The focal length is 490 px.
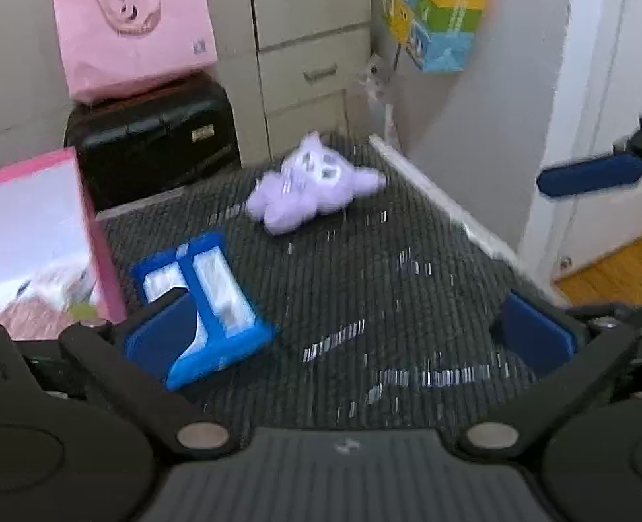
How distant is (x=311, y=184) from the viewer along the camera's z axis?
430 mm

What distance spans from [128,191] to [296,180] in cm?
63.4

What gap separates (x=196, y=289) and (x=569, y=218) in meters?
0.959

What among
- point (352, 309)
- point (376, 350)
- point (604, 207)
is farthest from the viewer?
point (604, 207)

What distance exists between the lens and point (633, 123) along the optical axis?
90.1 centimetres

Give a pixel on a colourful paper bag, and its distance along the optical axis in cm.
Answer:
(434, 5), 82.2 cm

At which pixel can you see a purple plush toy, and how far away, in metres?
(309, 184), 0.430 metres

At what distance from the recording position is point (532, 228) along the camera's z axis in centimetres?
101.8

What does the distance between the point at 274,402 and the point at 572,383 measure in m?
0.268

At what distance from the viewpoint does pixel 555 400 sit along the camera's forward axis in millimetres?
70

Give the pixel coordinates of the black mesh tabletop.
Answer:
[392, 273]

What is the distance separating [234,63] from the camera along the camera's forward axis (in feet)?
3.698

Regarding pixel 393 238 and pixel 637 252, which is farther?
pixel 637 252

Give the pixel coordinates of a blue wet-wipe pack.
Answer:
(207,299)

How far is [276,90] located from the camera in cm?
124.1

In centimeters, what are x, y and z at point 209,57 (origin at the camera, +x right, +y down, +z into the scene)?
(-23.1, -40.3, 91.5)

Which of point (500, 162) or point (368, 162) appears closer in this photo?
point (368, 162)

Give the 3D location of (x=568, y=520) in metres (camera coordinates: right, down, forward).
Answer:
(0.029, 0.033, 0.048)

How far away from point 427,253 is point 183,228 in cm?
22.2

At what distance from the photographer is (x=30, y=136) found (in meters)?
0.970

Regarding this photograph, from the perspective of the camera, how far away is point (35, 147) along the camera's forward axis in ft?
3.254
